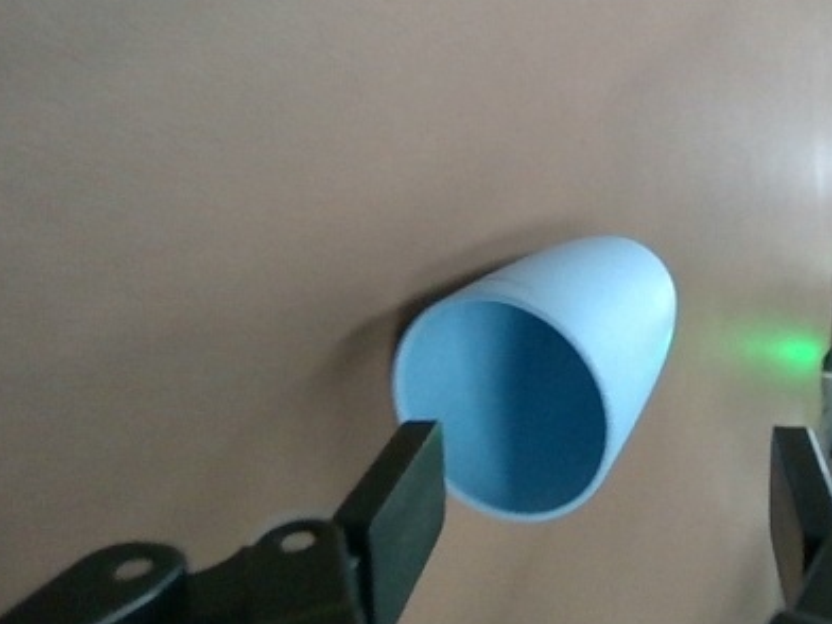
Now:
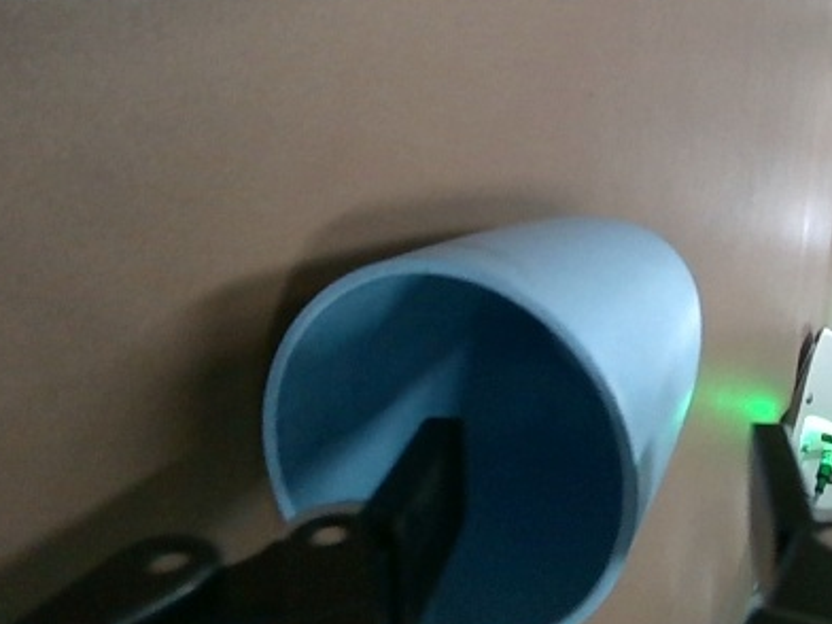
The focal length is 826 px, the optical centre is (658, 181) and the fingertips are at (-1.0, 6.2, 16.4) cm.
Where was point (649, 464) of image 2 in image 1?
[624, 425]
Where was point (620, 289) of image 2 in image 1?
[603, 297]
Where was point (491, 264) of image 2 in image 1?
[513, 290]
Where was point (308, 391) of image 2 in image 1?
[422, 383]
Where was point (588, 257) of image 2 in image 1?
[579, 275]
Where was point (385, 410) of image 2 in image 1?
[469, 389]
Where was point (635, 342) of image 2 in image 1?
[615, 337]
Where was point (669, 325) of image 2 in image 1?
[642, 319]
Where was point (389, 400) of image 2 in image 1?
[470, 382]
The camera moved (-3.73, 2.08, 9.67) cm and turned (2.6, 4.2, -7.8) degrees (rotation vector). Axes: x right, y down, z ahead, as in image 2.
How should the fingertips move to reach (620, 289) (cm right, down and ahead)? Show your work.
In image 1: (603, 297)
Lens distortion: small
Without the rotation = (603, 297) rotated by (-2.6, -4.2, 7.8) degrees = (523, 324)
Disparity in x = 523 - 620 = -97 px
Pixels from centre = 523 - 658 = -135 px
Depth = (focal length * move right - pixels from centre * move ahead) / disparity = (826 * (-3.73) - (-135) * 9.67) / (-97) = (-3080.98 - (-1305.45)) / (-97) = -1775.53 / (-97) = 18.3 cm
Right of the camera = (x - centre x) * depth / focal length = (620 - 658) * 18.3 / 826 = -0.8 cm
Down from the camera = (y - centre y) * depth / focal length = (289 - 181) * 18.3 / 826 = 2.4 cm
Offset = (right, down, depth) - fingertips = (-0.8, 2.4, 18.3) - (-1.0, 6.2, 16.4) = (0.2, -3.8, 1.9) cm
Between the fingers? no
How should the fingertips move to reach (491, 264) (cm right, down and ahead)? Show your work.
In image 1: (513, 290)
Lens distortion: small
Without the rotation = (513, 290) rotated by (-2.6, -4.2, 7.8) degrees = (432, 305)
Disparity in x = 432 - 491 = -59 px
Pixels from centre = 432 - 658 = -226 px
Depth = (focal length * move right - pixels from centre * move ahead) / disparity = (826 * (-3.73) - (-226) * 9.67) / (-59) = (-3080.98 - (-2185.42)) / (-59) = -895.56 / (-59) = 15.2 cm
Right of the camera = (x - centre x) * depth / focal length = (491 - 658) * 15.2 / 826 = -3.1 cm
Down from the camera = (y - centre y) * depth / focal length = (264 - 181) * 15.2 / 826 = 1.5 cm
Offset = (right, down, depth) - fingertips = (-3.1, 1.5, 15.2) - (-1.0, 6.2, 16.4) = (-2.1, -4.7, -1.2) cm
Between the fingers? no
